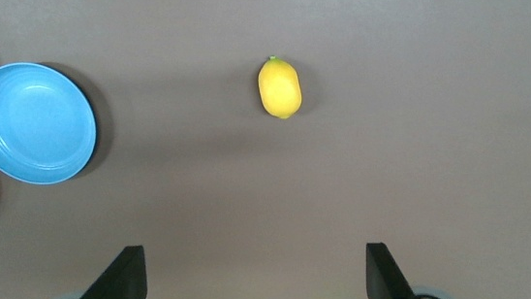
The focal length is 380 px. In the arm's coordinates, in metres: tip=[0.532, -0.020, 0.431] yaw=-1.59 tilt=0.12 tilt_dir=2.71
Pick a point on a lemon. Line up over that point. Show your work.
Lemon: pixel (280, 87)
Going straight down, the gripper lands at: (283, 96)
Error right in the picture: about -0.004 m
Error up in the picture: about 0.011 m
Picture right, in the arm's axes = (cos(yaw), sin(yaw)) = (cos(-1.59), sin(-1.59)) = (-0.019, -1.000)
Picture up, in the arm's axes = (-sin(yaw), cos(yaw)) = (1.000, -0.019)
Move = error right * picture right + error up * picture up = -0.004 * (-0.019, -1.000) + 0.011 * (1.000, -0.019) = (0.011, 0.004) m
Goal = tip + move = (0.532, -0.020) + (0.011, 0.004) = (0.543, -0.016) m
Length of the move = sqrt(0.011^2 + 0.004^2) = 0.012 m
Lined up to begin with (within 0.02 m)? 0.012 < 0.02, so yes
